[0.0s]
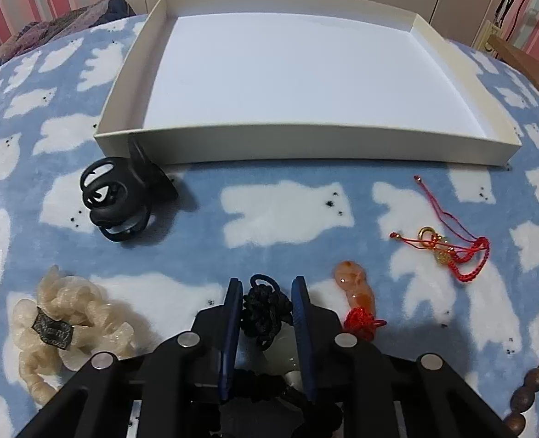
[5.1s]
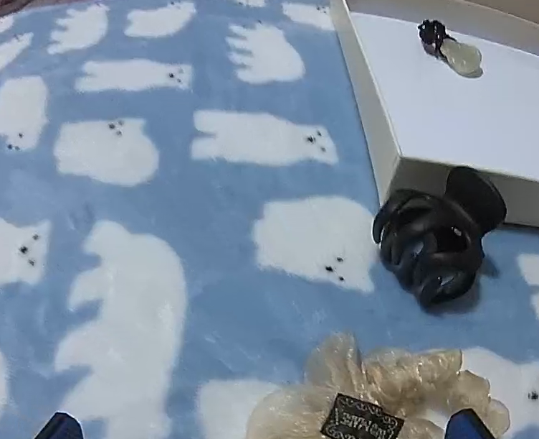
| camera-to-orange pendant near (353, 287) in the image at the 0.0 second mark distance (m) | 0.140 |
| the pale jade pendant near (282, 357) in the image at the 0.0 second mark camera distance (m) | 0.116 |
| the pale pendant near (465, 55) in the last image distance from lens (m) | 0.304 |
